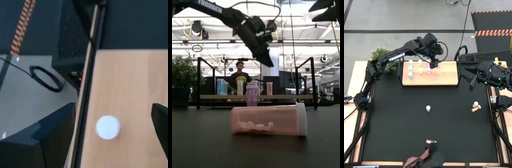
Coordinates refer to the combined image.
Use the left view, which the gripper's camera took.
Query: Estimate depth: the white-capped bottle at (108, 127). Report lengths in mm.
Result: Roughly 172 mm
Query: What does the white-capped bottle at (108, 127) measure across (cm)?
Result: Roughly 2.8 cm
